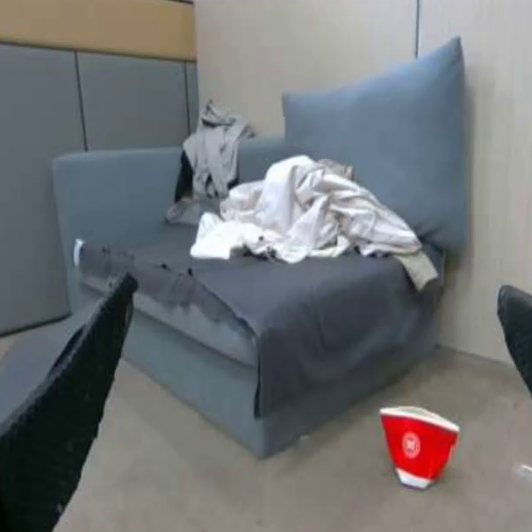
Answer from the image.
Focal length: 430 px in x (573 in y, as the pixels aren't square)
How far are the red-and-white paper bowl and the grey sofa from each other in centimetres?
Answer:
35.7
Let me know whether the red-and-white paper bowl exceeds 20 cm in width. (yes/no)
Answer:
no
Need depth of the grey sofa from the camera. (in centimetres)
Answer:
83.5
